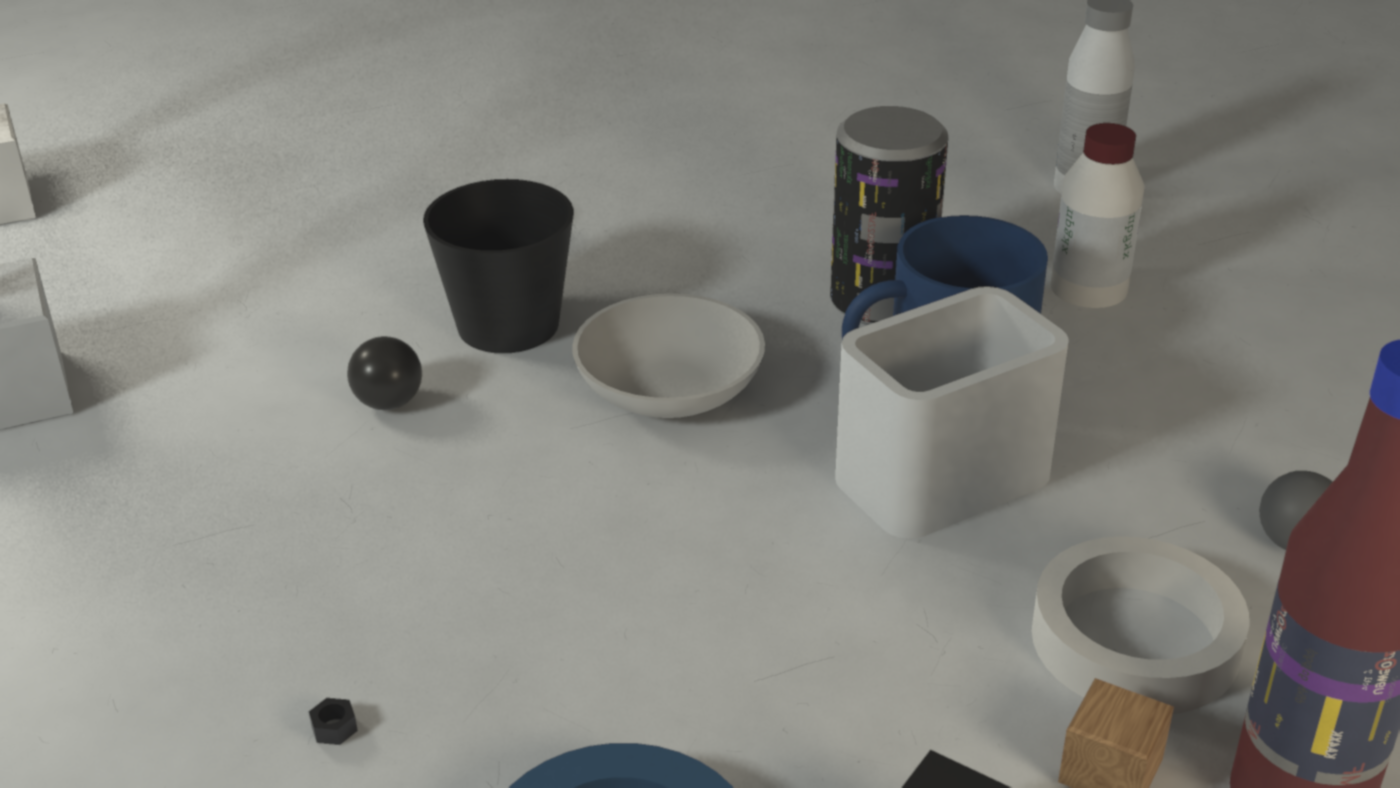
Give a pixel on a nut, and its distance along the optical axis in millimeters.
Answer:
(330, 713), 797 millimeters

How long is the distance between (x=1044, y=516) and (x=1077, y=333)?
182mm

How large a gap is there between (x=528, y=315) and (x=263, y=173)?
1.038 ft

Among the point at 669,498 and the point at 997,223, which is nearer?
the point at 669,498

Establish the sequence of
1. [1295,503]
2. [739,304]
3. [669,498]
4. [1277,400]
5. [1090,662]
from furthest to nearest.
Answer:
[739,304], [1277,400], [669,498], [1295,503], [1090,662]

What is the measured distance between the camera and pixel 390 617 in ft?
2.807

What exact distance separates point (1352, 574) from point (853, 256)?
17.48 inches

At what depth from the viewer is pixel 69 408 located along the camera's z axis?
994mm

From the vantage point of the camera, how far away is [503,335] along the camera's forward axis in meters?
1.035

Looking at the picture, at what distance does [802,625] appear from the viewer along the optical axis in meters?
0.848

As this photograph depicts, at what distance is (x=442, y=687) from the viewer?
81.6 centimetres

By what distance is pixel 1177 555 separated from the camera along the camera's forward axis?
2.794 feet

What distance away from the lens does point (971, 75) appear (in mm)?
1359

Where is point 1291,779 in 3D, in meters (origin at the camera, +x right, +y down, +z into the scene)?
(0.246, 0.160, 0.716)

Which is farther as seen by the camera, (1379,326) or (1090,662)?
(1379,326)

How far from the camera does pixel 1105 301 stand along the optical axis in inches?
42.48

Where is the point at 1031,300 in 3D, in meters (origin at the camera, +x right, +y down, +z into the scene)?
(0.186, -0.052, 0.965)

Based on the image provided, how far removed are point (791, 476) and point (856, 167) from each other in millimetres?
193
